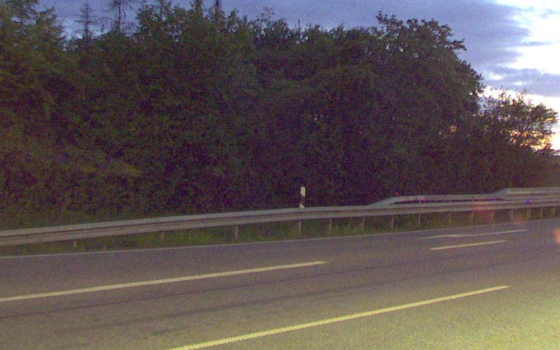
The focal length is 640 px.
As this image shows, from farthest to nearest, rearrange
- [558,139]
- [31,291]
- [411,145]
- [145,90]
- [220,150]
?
[558,139] > [411,145] > [220,150] > [145,90] > [31,291]

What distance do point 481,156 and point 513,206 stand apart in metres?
5.17

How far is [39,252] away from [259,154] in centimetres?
933

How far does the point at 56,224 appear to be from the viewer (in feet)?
55.3

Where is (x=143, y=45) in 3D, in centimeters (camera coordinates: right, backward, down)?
(-390, -1857, -358)

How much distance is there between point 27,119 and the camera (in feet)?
58.7

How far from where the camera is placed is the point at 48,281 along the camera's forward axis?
9.36m

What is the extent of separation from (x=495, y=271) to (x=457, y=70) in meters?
21.6

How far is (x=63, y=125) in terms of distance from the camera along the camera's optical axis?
18852 mm

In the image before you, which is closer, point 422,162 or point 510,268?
point 510,268

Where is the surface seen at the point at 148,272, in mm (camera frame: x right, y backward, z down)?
(-2042, -10160, 1470)

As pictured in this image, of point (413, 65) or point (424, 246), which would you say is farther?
point (413, 65)

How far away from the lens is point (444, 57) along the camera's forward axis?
2461 centimetres

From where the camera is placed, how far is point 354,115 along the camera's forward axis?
77.0 feet

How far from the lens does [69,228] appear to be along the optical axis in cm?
1394

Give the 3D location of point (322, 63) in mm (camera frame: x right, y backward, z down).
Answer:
(1679, -24890, -4123)

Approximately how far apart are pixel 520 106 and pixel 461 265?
20.7 metres

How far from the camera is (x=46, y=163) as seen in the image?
57.8 ft

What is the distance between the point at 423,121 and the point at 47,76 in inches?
573

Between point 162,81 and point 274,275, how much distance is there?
10710 millimetres

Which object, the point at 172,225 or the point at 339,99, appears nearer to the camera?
the point at 172,225

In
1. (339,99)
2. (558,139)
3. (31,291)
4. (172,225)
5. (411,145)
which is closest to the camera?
(31,291)

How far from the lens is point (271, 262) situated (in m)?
11.3
